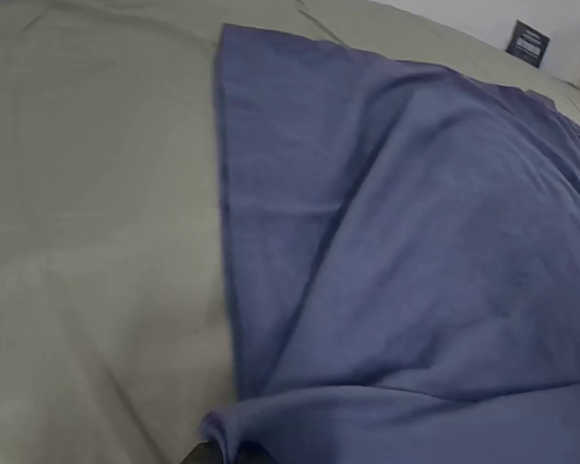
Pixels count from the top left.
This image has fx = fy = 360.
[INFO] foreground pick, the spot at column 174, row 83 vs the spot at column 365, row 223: The spot at column 365, row 223.
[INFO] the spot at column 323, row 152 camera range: 25.8 centimetres.
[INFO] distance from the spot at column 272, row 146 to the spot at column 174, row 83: 15.6 centimetres.
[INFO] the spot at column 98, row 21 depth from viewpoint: 48.3 centimetres.
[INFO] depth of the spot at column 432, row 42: 68.6 centimetres.
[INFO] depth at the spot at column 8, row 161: 22.7 centimetres.
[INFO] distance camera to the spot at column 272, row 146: 25.4 centimetres.
